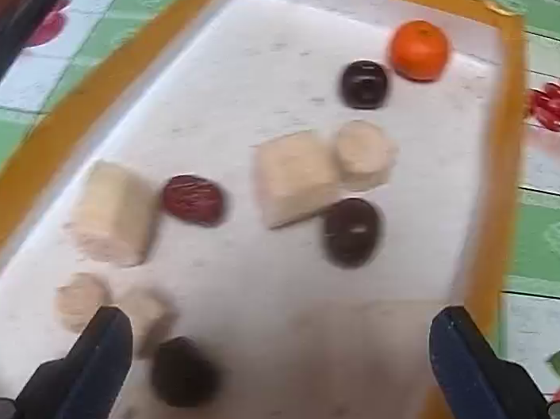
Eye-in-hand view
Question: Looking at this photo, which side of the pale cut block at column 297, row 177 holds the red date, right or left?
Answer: Left.

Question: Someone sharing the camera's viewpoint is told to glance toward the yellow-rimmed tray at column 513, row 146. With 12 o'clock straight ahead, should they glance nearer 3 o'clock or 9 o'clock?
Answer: 3 o'clock.

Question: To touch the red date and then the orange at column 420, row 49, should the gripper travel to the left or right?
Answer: Right.

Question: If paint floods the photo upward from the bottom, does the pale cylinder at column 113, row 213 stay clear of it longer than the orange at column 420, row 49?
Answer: No.

